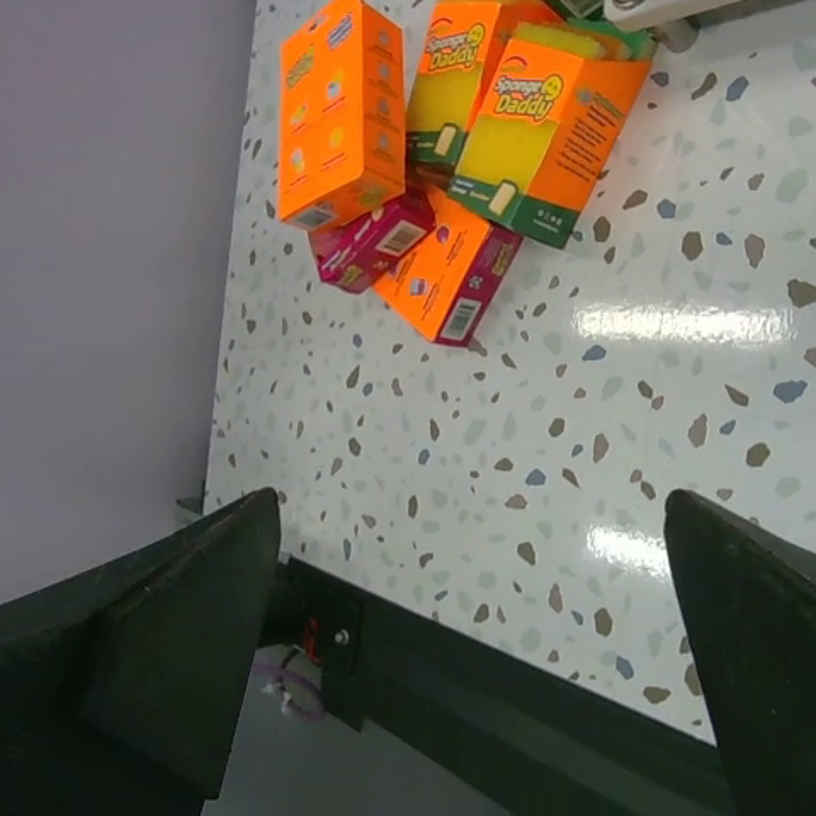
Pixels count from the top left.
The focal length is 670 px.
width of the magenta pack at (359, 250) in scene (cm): 5
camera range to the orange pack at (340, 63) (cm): 48
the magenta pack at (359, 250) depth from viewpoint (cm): 53
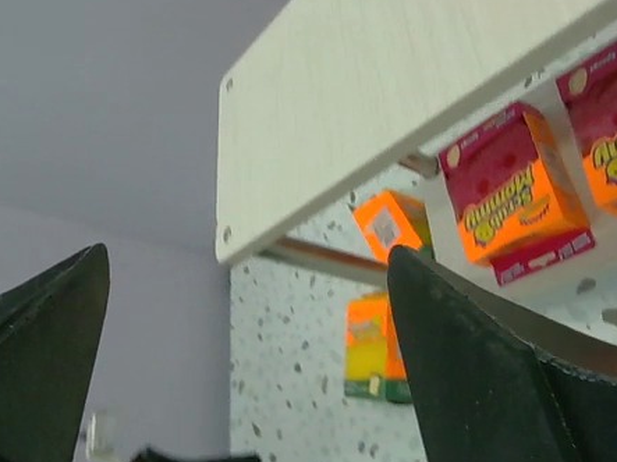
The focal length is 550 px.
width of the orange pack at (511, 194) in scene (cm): 11
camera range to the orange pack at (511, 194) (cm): 51
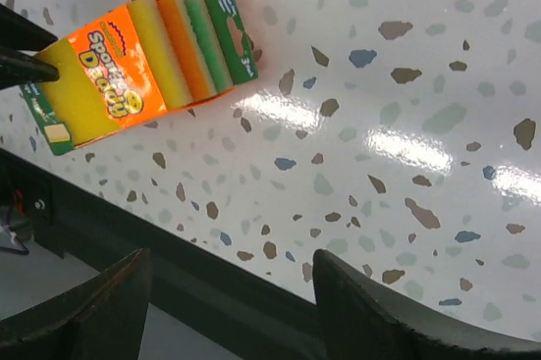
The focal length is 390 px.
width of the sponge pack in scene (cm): 7
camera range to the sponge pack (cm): 24
